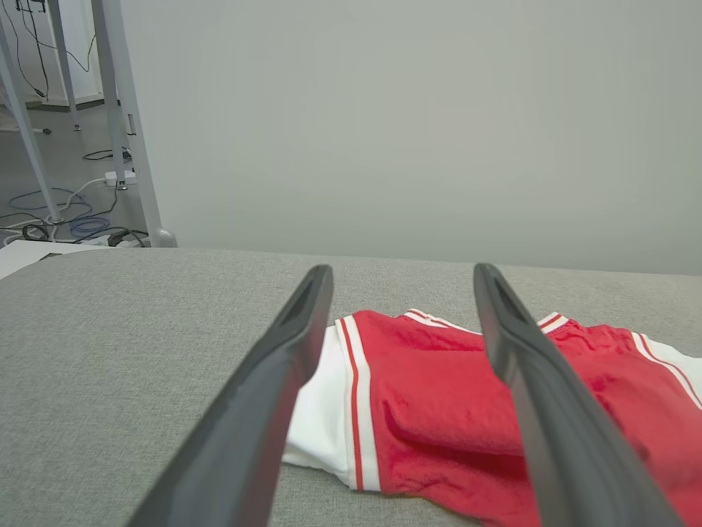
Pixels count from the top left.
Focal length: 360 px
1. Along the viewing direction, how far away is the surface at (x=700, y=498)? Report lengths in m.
It's roughly 0.164 m from the lens.
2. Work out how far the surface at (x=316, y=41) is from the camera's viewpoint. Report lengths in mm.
It's roughly 519 mm from the lens.
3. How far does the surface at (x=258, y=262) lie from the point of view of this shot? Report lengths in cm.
42.7 cm or so.
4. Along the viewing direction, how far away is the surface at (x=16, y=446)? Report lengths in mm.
Roughly 229 mm.
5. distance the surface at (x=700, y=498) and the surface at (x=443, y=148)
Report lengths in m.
Estimated: 0.527 m.
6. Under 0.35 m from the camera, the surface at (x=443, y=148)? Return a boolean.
False
